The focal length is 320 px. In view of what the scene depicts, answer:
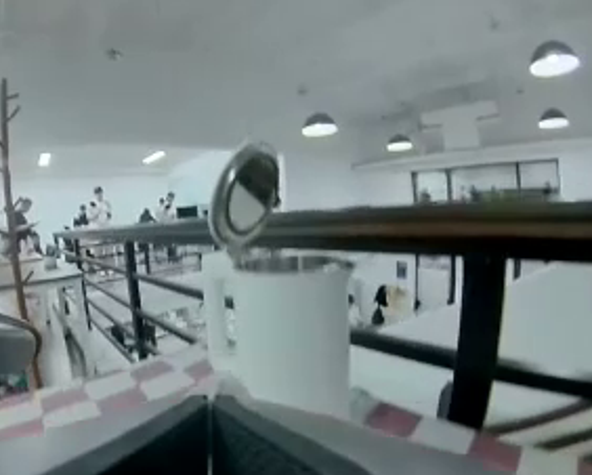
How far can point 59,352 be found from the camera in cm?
208.7

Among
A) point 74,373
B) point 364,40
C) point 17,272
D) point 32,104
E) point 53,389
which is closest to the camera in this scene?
point 53,389

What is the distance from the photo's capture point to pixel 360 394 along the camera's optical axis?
48.5 centimetres

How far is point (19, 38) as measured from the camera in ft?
8.067

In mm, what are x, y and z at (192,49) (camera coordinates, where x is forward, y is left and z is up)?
(3866, 1328, 2640)

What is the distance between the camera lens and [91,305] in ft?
6.974

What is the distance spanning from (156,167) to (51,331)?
3406 millimetres

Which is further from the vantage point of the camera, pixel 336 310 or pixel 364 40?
pixel 364 40

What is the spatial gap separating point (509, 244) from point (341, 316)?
0.849 ft

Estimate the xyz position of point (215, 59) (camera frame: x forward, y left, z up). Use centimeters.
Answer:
(419.2, 107.9, 261.8)

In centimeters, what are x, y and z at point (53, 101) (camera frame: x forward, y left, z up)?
(322.7, 312.0, 187.9)

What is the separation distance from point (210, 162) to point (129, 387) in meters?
5.405

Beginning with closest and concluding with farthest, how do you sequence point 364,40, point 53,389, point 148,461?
1. point 148,461
2. point 53,389
3. point 364,40

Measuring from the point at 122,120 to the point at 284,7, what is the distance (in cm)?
269.2

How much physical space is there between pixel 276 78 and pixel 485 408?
5358 millimetres

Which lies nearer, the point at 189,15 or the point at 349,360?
the point at 349,360

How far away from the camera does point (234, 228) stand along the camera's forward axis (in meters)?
0.362

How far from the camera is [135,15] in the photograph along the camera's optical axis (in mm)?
2953

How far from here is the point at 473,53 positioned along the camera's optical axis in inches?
165.77

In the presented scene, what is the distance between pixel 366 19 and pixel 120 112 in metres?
3.542

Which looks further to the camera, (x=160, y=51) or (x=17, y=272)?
(x=160, y=51)

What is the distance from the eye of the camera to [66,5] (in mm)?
2369

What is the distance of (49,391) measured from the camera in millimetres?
427
